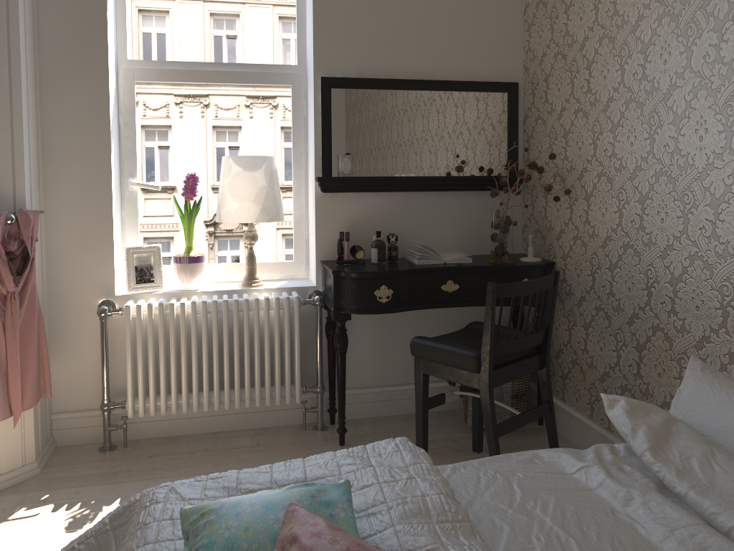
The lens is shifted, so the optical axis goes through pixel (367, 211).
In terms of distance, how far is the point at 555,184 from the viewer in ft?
10.1

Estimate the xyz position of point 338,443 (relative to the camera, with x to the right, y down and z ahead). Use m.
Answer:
(-0.13, 1.08, 2.96)

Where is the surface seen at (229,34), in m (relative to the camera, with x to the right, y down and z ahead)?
(-0.72, -0.93, 3.30)

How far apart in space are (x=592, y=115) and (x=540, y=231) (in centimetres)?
71

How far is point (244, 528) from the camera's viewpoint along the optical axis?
1098 mm

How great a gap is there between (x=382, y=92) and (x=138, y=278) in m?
1.50

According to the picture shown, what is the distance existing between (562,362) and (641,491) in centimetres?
164

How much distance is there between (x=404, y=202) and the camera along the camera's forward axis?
326 cm

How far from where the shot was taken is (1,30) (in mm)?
2506

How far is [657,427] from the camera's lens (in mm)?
1623

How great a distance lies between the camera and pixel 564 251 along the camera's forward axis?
2998 mm

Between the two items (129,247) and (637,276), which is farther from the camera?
(129,247)

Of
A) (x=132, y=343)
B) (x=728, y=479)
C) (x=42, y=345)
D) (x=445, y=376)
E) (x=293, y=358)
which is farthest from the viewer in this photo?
(x=293, y=358)

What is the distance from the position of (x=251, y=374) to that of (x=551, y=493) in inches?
75.5

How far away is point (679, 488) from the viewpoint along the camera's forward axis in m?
1.44

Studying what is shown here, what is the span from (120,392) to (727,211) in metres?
2.66

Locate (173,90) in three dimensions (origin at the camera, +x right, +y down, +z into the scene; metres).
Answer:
(-0.99, -0.62, 3.22)

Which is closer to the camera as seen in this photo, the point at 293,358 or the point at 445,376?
the point at 445,376

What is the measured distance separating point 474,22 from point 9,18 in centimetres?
214

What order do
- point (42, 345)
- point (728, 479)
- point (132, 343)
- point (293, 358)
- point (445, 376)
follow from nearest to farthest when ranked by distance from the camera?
point (728, 479)
point (445, 376)
point (42, 345)
point (132, 343)
point (293, 358)

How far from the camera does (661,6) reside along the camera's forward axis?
7.57 ft

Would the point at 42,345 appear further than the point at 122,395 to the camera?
No

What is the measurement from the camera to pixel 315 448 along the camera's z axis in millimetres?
2902
